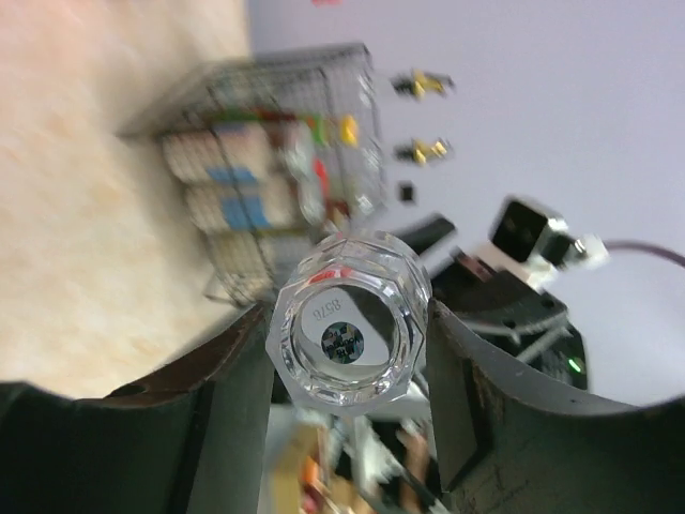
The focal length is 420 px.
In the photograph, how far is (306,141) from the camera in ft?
1.481

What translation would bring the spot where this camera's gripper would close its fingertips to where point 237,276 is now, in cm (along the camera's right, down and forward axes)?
(-16.7, 0.9, 47.8)

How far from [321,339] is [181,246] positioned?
1.490ft

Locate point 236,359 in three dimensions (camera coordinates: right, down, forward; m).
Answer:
(-0.025, 0.023, 0.094)

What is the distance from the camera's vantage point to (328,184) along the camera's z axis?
0.606m

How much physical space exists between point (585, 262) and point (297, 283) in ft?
0.826

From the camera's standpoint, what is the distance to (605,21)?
0.648 metres

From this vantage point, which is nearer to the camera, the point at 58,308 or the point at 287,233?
the point at 58,308

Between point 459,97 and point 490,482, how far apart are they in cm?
75.3

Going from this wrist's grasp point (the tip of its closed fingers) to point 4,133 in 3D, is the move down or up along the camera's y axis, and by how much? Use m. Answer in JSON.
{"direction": "up", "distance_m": 0.116}

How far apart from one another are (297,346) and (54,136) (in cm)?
36.0

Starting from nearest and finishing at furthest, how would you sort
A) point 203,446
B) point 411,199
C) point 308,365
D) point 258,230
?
point 203,446
point 308,365
point 258,230
point 411,199

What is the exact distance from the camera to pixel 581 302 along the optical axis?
0.774 meters

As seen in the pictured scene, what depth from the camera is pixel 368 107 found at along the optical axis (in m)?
0.579

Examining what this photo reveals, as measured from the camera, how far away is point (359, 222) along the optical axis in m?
0.653

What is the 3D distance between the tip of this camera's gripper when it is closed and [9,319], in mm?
320

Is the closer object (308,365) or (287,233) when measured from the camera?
(308,365)

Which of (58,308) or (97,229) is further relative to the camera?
(97,229)

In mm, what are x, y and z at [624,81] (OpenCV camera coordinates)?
(444, -282, 663)

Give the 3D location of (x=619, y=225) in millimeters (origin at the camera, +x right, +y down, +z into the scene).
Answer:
(473, -56, 722)

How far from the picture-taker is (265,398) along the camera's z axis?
124mm

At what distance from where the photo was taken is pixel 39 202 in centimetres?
35.0

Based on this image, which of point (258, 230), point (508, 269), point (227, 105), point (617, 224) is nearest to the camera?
point (508, 269)

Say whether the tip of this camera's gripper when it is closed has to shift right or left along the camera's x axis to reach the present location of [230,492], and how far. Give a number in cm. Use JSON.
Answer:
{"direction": "left", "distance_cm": 2.6}

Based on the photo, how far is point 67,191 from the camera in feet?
1.234

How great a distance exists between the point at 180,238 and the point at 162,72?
0.667 feet

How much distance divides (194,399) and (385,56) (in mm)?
785
